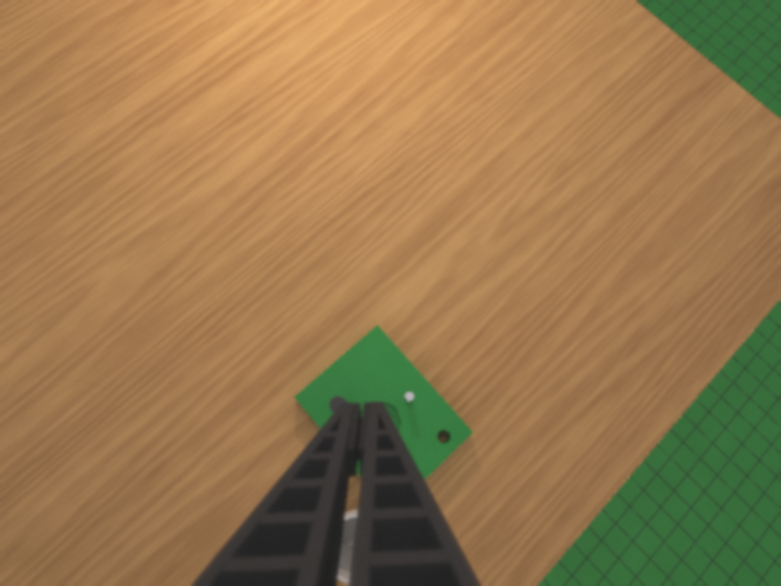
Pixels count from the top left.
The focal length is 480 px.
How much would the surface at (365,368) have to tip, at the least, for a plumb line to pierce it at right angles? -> 0°
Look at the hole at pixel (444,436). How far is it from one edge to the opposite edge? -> 0.012 metres
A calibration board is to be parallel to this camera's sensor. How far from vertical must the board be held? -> 75°
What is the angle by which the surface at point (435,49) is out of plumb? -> 90°
